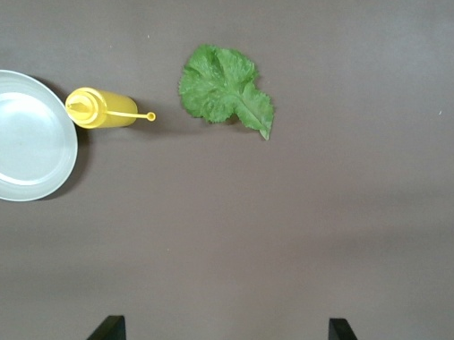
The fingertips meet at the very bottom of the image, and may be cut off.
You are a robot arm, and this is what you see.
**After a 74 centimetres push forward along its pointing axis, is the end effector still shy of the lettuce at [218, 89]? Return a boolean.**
false

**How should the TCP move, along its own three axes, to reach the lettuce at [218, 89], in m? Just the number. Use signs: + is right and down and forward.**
-0.039, -0.187, 0.393

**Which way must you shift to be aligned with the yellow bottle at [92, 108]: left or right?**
left

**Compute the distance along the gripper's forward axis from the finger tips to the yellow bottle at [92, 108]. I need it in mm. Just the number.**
255

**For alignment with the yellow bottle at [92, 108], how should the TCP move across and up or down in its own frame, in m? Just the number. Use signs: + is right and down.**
-0.173, -0.138

